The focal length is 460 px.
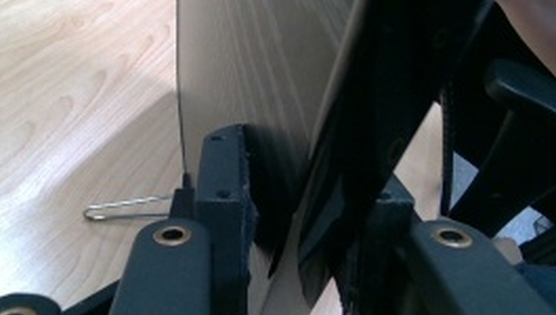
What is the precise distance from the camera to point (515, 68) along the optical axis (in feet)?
1.622

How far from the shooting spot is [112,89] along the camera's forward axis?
38.7 cm

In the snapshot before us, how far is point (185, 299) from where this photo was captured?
0.200 ft

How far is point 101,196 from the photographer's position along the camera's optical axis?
31.7 centimetres

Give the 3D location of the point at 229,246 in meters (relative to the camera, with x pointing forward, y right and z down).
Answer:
(0.084, -0.009, 0.016)

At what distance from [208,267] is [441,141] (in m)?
0.572

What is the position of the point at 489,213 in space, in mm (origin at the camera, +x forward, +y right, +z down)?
(632, 280, 74)

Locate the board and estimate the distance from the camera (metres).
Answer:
(265, 34), 0.095 metres

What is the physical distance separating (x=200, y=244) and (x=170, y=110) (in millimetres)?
346

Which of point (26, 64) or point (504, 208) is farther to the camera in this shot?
point (504, 208)

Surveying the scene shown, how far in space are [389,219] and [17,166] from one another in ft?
0.968

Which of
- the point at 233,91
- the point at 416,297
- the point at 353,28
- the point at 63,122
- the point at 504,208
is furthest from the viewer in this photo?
the point at 504,208

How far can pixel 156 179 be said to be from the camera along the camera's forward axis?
0.348 meters

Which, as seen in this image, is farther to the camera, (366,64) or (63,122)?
(63,122)

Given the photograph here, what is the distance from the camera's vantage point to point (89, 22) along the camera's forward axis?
0.429 metres

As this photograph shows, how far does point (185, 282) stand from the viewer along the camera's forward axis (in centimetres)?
6.4

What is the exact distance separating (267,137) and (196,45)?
18.0 cm

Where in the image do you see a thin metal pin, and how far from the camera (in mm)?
(129, 208), 320 mm

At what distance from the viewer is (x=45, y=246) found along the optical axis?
0.274 metres
